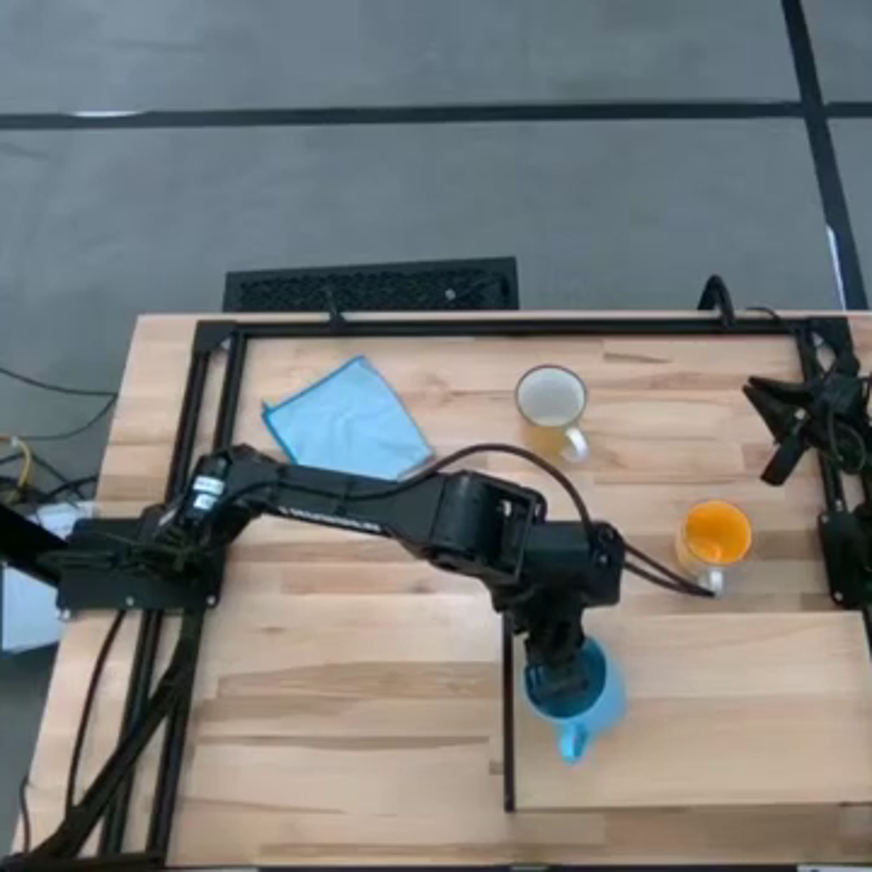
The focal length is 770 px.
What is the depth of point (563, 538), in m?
0.608
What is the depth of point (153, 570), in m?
0.905
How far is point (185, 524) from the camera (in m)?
0.699
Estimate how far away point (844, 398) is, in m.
0.848
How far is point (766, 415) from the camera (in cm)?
94.6
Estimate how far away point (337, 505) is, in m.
0.624
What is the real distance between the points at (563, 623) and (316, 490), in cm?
25.9
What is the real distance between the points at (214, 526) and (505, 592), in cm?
25.8
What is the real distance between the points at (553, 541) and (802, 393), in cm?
47.3
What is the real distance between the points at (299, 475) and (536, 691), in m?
0.274
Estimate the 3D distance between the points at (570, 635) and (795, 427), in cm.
40.2
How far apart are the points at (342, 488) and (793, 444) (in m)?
0.524
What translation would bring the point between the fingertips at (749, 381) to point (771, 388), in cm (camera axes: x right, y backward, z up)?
2.7, 0.2, -0.9
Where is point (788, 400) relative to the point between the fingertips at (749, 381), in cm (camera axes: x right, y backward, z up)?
4.8, 0.0, -2.4
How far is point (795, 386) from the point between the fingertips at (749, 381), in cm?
5.4
